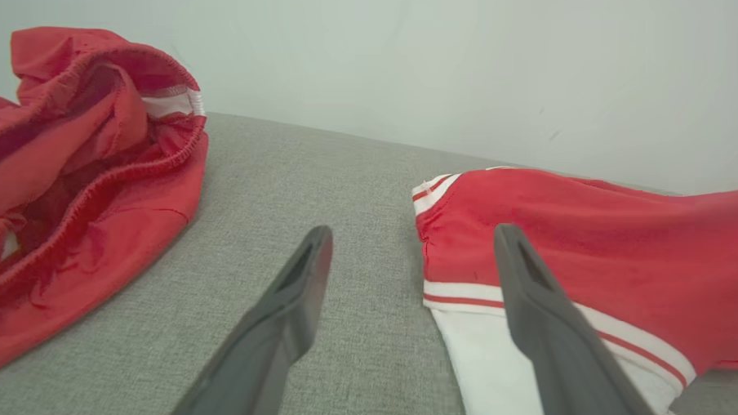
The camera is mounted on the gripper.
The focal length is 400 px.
Operator: Estimate the true distance between point (486, 357) and point (76, 227).
Robot: 24.9 centimetres.
Operator: Order point (6, 28) and point (138, 283) by distance to the camera: which is closest?
Robot: Point (138, 283).
Operator: whats closer to the camera point (486, 357) or point (76, 227)
Robot: Point (486, 357).
Operator: Determine the additional camera distance of point (148, 203) over point (6, 251).
Robot: 5.0 centimetres.
Operator: In three-dimensional space, how far apart are point (148, 203) and point (6, 251)?
Robot: 7.4 centimetres.
